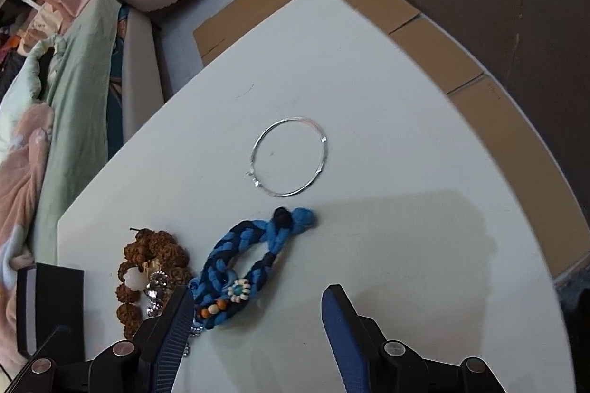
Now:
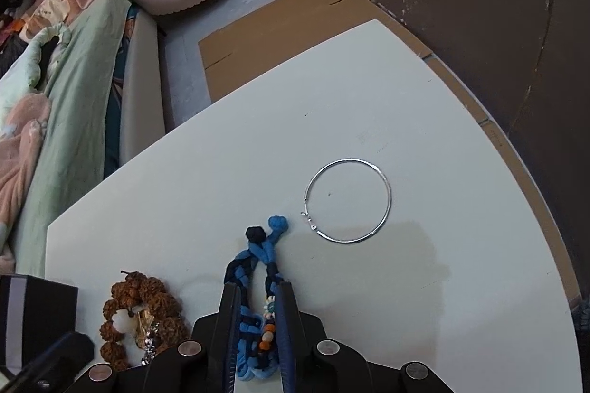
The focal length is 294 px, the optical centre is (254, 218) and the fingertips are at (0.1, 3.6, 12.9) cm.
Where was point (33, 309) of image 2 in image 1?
[43, 294]
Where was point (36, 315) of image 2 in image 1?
[48, 299]
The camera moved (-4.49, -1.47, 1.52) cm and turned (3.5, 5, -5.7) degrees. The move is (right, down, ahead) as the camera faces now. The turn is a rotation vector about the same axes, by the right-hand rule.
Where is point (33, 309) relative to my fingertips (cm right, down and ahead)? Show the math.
Same point in image 1: (43, 294)
Lens distortion: too large to triangulate
Estimated depth ≈ 20.0 cm
Right of the camera ≈ -20.1 cm
Down from the camera ≈ 8.3 cm
Offset = (right, down, depth) − fingertips = (-20.1, 8.3, 20.0) − (0.1, 3.6, 12.9) = (-20.2, 4.7, 7.1) cm
Between the fingers? no
